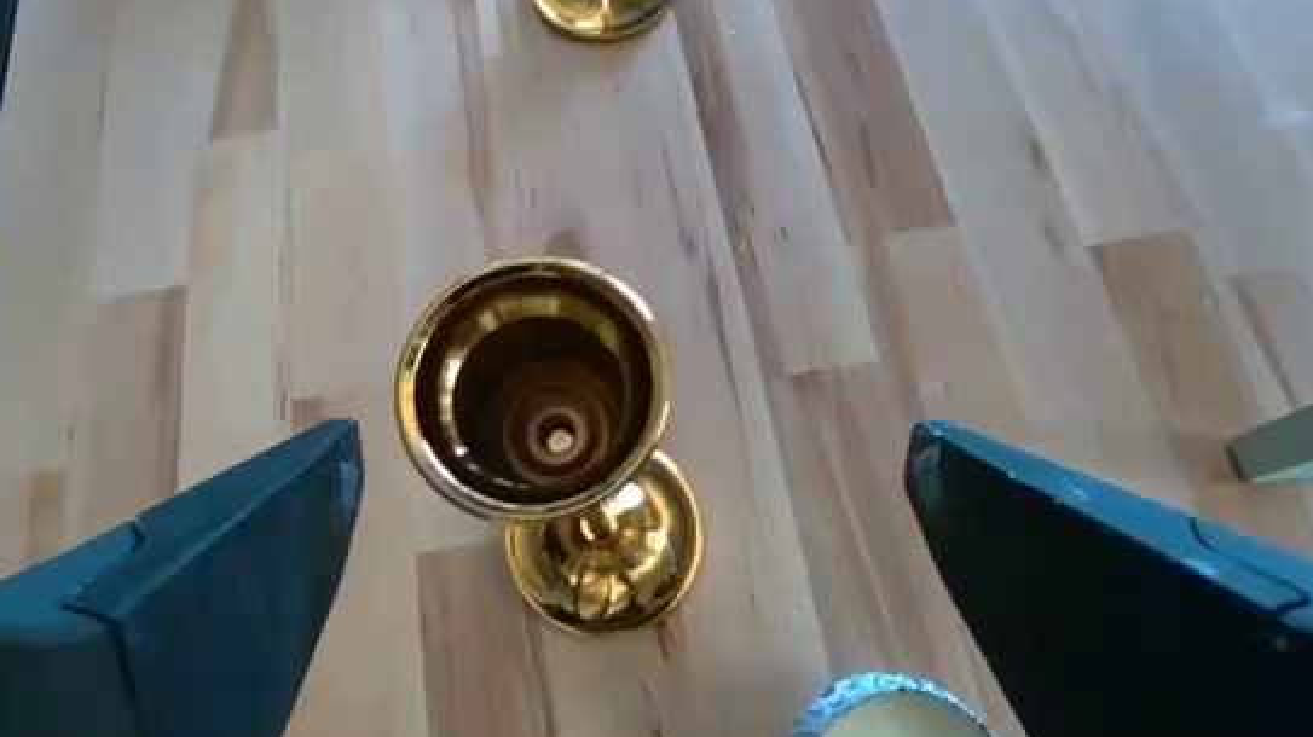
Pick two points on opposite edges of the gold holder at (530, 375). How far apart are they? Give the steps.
Actual size: about 2.9 cm
Opposite edges: (421, 475), (663, 426)
Size in pixels = sqrt((663 - 421)^2 + (475 - 426)^2) = 247 px
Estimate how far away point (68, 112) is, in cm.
36.1
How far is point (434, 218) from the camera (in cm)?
32.4
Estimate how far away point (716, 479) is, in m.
0.277
